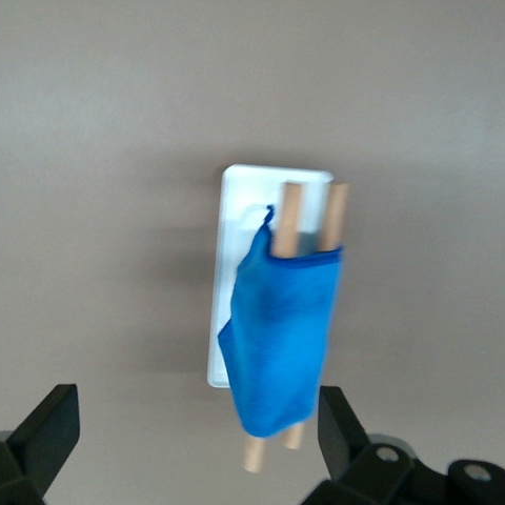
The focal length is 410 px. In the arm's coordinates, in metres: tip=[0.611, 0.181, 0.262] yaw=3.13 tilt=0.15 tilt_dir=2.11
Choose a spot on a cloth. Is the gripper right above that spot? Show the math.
Cloth: pixel (274, 337)
Spot straight below the gripper: (193, 262)
Error right in the image ≈ 0.057 m
Error up in the image ≈ -0.028 m
Image right, in the arm's axes = (cos(yaw), sin(yaw)) = (cos(3.13), sin(3.13)) = (-1.000, 0.012)
Image up, in the arm's axes = (-sin(yaw), cos(yaw)) = (-0.012, -1.000)
Move = error right * image right + error up * image up = 0.057 * (-1.000, 0.012) + (-0.028) * (-0.012, -1.000) = (-0.057, 0.029) m
New position = tip + move = (0.611, 0.181) + (-0.057, 0.029) = (0.554, 0.210) m
Distance to move = sqrt((-0.057)^2 + 0.029^2) = 0.064 m
Lined up (within 0.02 m)? 0.064 >= 0.02, so no
